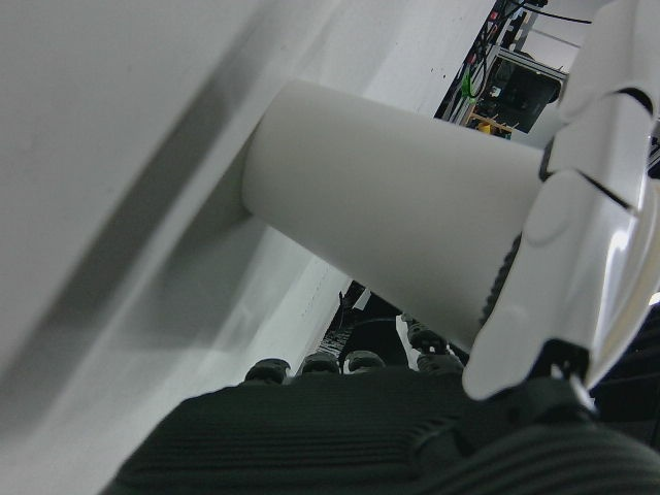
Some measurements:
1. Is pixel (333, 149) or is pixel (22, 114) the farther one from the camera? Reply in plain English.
The more distant is pixel (333, 149).
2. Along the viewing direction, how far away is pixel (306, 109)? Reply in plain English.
Pixel (306, 109) sits about 6.1in away.
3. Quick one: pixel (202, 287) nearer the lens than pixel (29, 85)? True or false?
False.
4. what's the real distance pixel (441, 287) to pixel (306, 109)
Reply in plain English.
Estimated: 2.9in.
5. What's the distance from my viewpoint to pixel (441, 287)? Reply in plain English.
About 4.9in from the camera.
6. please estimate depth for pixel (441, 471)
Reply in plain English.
It's 2.9in away.
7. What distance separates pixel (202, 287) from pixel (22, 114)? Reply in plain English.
~4.1in
